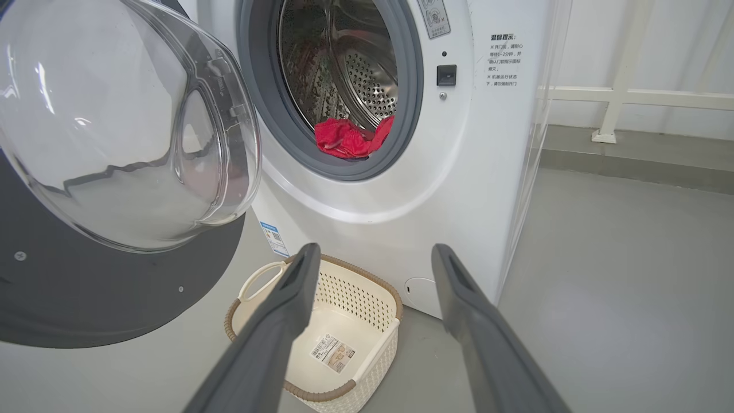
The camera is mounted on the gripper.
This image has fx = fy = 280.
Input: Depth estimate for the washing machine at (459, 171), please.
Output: about 372 millimeters
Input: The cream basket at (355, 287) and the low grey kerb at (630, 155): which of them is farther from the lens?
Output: the low grey kerb
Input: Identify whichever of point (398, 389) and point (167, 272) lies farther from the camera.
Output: point (398, 389)
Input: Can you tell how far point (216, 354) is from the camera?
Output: about 638 millimeters
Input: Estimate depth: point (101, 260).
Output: about 275 millimeters
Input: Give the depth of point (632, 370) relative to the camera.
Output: about 483 millimeters
